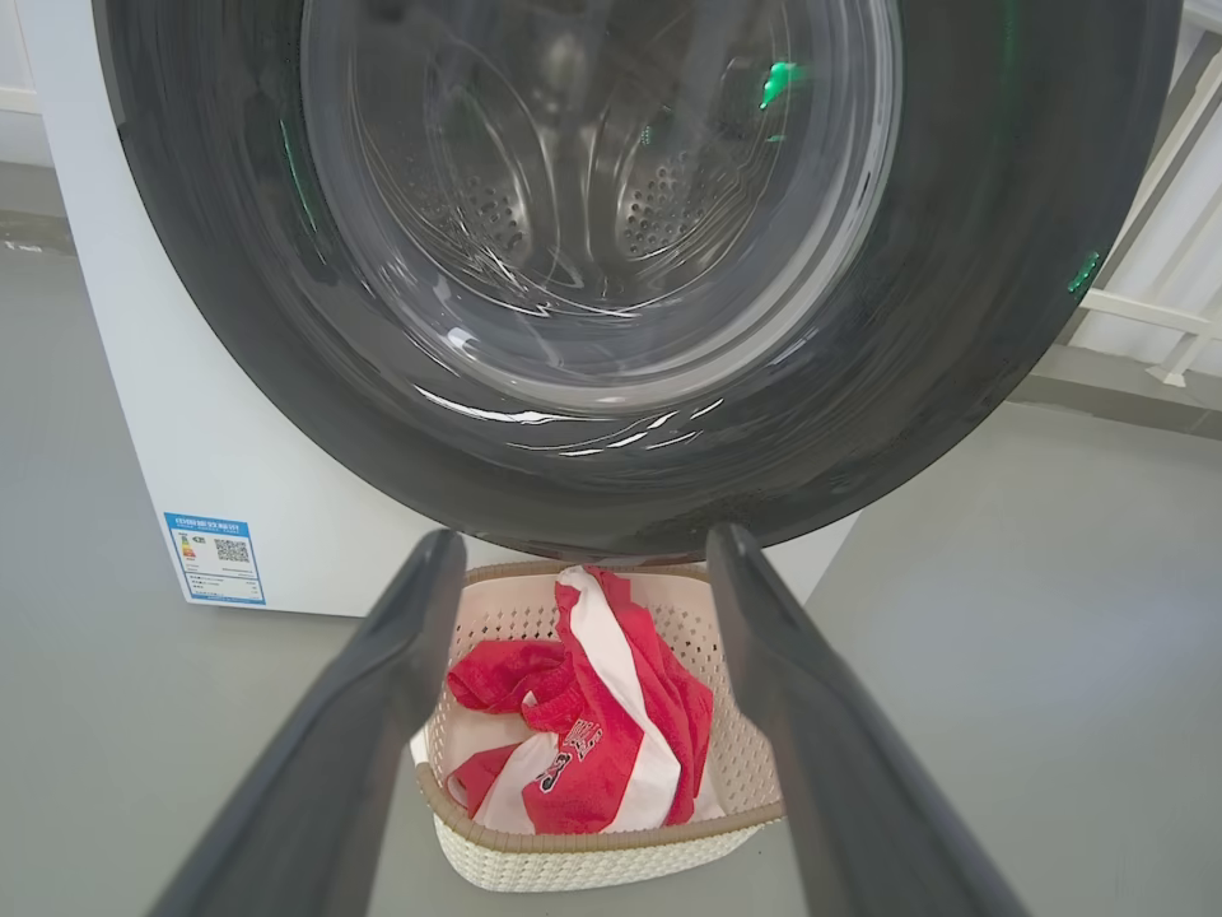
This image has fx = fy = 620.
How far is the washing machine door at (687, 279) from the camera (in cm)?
32.9
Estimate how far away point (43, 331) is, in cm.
92.9
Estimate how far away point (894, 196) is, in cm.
34.3
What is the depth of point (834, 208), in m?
0.376
